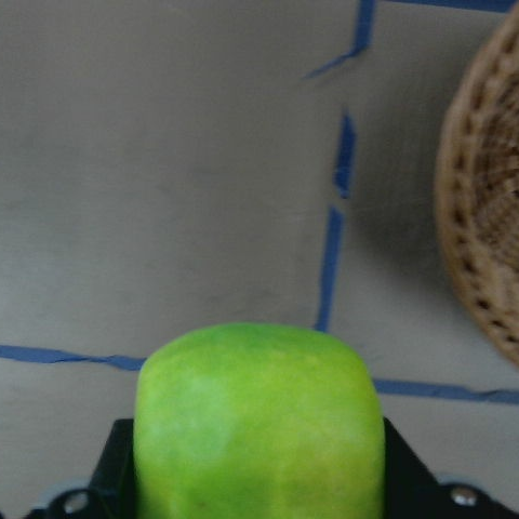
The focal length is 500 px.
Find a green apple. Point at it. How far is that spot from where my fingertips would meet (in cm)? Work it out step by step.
Where the fingertips would meet: pixel (251, 443), depth ≈ 16.0 cm
Green apple: pixel (260, 422), depth ≈ 12.0 cm
Ahead = object depth − fingertip depth = 12.0 − 16.0 = -4.0 cm
Right of the fingertips ≈ -0.1 cm
Down from the fingertips ≈ -2.0 cm
Straight-line distance = √(ahead² + right² + down²) = √((-4.0)² + (-0.1)² + (-2.0)²) = 4.5 cm
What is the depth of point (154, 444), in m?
0.126
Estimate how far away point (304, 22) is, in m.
0.289
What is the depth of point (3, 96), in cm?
29.7
